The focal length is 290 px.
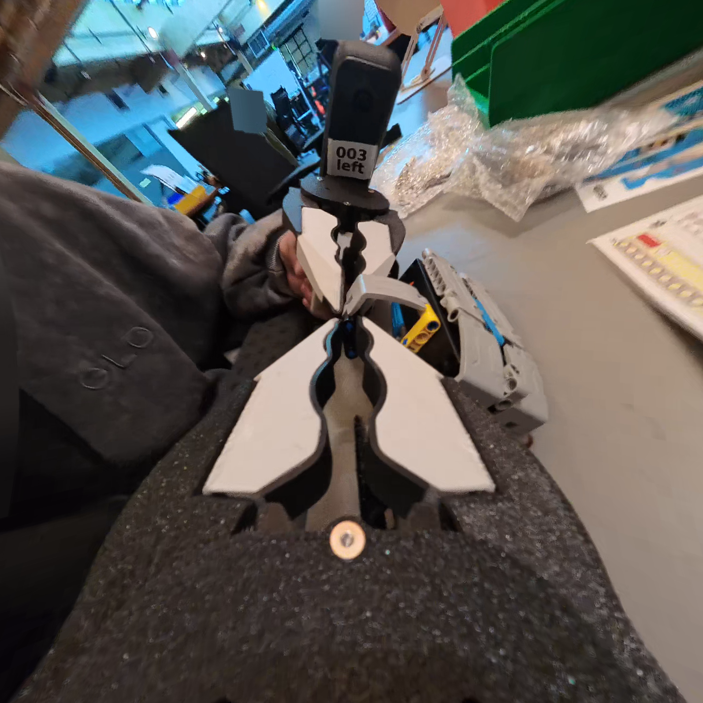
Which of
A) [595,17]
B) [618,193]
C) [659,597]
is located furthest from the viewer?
[595,17]

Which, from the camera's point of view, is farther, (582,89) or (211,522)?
(582,89)

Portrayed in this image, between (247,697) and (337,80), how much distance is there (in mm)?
267

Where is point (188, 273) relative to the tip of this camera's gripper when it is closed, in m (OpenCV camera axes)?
(-0.202, -0.082, 0.215)

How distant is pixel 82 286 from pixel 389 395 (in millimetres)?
336

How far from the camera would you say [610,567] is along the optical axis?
11.5 centimetres

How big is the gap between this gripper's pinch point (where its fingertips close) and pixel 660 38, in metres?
0.424

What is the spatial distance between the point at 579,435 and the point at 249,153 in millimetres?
1466

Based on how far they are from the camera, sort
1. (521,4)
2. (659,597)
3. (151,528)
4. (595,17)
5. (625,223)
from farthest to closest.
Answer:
(521,4), (595,17), (625,223), (659,597), (151,528)

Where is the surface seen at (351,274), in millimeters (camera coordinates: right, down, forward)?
(0, -60, 228)

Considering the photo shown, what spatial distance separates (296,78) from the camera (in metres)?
4.367

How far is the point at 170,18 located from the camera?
4616mm

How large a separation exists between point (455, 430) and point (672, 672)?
0.114 m

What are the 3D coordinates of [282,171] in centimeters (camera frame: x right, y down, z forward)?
(-30.7, -80.2, 131.7)

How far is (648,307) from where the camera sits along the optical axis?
0.166m

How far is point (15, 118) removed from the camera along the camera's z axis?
4.049m

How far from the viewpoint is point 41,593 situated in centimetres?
22.5

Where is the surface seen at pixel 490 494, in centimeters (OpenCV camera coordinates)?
(3.0, 3.1, 6.3)

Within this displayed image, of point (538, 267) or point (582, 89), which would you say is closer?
point (538, 267)

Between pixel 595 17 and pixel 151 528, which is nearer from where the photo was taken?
pixel 151 528

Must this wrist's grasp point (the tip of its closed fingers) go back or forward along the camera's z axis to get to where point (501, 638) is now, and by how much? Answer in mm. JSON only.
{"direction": "back", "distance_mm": 111}

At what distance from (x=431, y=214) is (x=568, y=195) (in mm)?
142

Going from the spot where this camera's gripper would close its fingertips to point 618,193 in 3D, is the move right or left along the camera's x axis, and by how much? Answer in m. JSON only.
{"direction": "right", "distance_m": 0.207}

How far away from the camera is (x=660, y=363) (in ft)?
0.482

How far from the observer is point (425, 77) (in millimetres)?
808

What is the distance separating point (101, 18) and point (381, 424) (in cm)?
718.9

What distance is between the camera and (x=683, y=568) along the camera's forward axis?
0.347 feet
